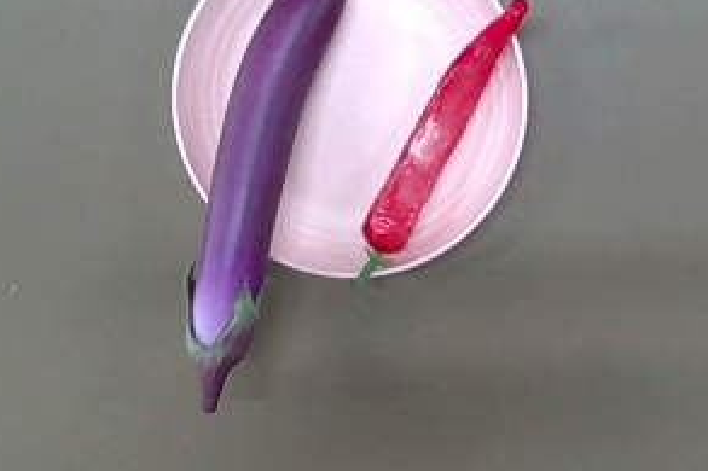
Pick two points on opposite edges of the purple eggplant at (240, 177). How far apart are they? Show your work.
Actual size: about 3.6 cm
Edges: (214, 170), (282, 189)
Size in the image = sqrt((282 - 214)^2 + (189 - 170)^2) = 71 px
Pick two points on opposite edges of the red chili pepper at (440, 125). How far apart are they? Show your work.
Actual size: about 16.1 cm
Edges: (360, 280), (497, 17)
Size in the image = sqrt((497 - 360)^2 + (280 - 17)^2) = 297 px
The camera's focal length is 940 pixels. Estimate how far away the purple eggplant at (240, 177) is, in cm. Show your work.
Distance from the camera = focal length * actual size / size in the image = 940 * 3.6 / 71 = 47.7 cm
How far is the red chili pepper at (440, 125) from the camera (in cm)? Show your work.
Distance from the camera = focal length * actual size / size in the image = 940 * 16.1 / 297 = 51.0 cm
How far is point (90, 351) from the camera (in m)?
0.56
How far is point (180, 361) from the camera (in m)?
0.56
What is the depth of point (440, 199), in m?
0.52
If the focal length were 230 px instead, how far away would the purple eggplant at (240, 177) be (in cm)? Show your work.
Distance from the camera = focal length * actual size / size in the image = 230 * 3.6 / 71 = 11.7 cm
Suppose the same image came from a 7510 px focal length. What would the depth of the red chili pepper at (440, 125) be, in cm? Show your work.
Distance from the camera = focal length * actual size / size in the image = 7510 * 16.1 / 297 = 407.1 cm
